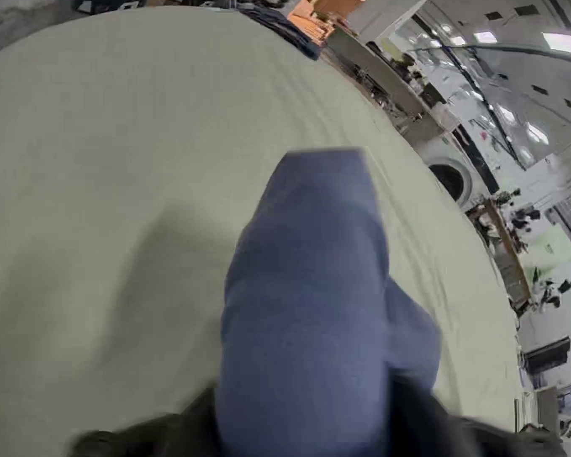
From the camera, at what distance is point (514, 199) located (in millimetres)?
3694

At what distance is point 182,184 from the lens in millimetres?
163

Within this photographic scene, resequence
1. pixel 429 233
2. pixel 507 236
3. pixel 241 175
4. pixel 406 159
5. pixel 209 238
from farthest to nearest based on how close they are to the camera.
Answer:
1. pixel 507 236
2. pixel 406 159
3. pixel 429 233
4. pixel 241 175
5. pixel 209 238

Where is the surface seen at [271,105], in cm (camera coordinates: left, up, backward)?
(2.2, 16.4, -29.4)

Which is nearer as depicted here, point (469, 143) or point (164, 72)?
point (164, 72)

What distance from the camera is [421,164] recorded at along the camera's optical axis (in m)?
0.816

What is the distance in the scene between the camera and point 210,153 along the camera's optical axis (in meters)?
0.192

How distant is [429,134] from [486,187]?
536mm

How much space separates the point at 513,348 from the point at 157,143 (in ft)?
4.424

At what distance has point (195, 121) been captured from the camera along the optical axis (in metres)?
0.201

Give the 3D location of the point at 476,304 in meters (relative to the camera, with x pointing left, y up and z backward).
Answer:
(-0.483, -0.183, -0.454)

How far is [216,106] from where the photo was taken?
23.0cm

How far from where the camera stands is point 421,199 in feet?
1.677

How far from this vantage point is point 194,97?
217 mm

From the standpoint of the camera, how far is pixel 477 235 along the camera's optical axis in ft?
3.184

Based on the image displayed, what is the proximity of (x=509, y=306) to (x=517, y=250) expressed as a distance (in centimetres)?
142.8

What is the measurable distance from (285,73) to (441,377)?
556 millimetres

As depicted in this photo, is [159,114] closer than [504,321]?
Yes

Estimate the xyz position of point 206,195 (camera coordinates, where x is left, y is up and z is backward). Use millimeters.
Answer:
(58, 25, -171)

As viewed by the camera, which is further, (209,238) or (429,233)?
(429,233)

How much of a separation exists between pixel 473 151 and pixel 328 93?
4.002 feet

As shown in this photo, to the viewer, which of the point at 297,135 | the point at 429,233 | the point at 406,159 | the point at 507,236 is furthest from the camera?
the point at 507,236

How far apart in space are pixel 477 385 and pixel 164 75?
0.663 meters
